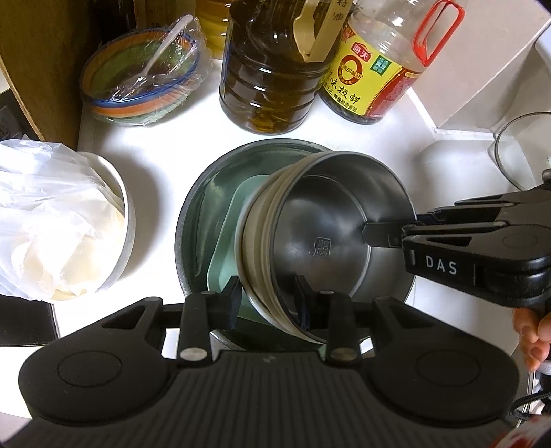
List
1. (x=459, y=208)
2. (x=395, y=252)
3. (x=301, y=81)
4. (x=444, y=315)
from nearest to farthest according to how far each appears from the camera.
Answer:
(x=459, y=208) < (x=395, y=252) < (x=301, y=81) < (x=444, y=315)

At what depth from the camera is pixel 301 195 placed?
0.176 meters

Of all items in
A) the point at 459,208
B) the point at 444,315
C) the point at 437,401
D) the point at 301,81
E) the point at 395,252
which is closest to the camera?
the point at 437,401

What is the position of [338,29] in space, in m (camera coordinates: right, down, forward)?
(0.051, -0.141, 0.148)

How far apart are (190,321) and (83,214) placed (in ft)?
0.383

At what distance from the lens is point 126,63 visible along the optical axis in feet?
0.779

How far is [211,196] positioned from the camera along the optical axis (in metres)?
0.217

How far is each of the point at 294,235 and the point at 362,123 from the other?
0.233m

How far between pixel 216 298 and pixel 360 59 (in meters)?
0.276

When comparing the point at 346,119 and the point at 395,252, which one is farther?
the point at 346,119

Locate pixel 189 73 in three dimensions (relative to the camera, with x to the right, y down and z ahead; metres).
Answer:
(-0.081, -0.144, 0.219)

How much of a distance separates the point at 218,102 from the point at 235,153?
0.103m

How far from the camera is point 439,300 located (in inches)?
10.75

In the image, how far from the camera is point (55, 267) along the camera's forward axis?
0.394 ft

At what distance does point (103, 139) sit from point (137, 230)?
125mm

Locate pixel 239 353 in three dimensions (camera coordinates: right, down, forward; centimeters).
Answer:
(-0.8, 3.6, 6.0)

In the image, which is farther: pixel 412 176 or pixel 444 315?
pixel 412 176

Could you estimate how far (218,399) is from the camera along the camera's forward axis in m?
0.044

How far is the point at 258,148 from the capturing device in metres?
0.241

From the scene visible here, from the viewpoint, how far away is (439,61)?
242 mm

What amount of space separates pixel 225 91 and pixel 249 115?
39mm

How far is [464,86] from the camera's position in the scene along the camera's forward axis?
0.222 m

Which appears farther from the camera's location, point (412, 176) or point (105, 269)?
point (412, 176)
